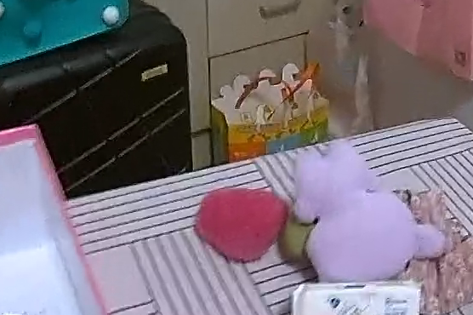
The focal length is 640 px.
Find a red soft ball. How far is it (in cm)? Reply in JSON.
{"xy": [241, 222], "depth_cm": 45.1}
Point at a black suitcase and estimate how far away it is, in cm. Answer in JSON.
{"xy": [88, 103], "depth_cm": 98.8}
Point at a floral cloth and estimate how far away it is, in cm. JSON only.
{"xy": [458, 248], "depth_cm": 43.0}
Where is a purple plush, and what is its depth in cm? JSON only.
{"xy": [351, 222], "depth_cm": 41.2}
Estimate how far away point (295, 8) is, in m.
1.38
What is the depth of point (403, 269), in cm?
41.4
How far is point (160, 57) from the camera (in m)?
1.01
